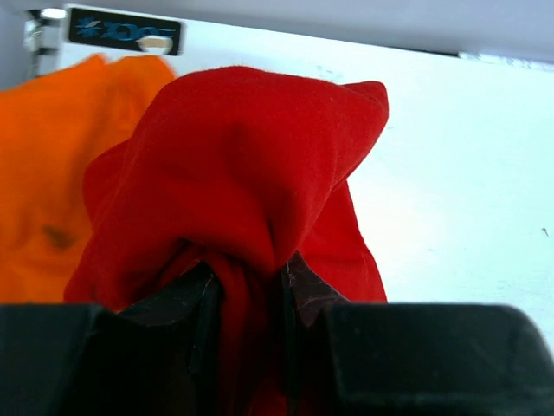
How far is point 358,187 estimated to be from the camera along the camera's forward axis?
1.108 feet

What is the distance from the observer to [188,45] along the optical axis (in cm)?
32.8

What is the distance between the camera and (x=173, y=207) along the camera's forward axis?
10.3 centimetres

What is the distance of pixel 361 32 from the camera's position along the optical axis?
1.104ft

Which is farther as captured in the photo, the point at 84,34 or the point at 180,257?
the point at 84,34

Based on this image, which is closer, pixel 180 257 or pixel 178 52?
pixel 180 257

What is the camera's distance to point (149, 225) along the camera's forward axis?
0.10m

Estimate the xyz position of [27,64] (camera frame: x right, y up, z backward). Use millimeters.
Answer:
(-243, 147, -336)

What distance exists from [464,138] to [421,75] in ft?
0.25

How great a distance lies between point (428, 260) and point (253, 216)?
0.953 feet

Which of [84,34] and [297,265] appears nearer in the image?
[297,265]

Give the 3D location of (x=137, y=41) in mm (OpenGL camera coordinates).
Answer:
(-129, 164, -325)

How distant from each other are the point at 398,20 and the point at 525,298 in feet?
1.01

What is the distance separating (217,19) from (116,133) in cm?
17.8

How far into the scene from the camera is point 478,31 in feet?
1.05

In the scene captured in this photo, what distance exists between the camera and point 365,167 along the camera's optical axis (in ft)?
1.11

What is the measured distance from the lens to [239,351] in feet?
0.31

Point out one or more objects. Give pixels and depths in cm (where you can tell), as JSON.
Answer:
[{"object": "bright red cloth t-shirt", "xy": [243, 165], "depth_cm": 10.6}, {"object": "orange cloth t-shirt", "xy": [43, 191]}]
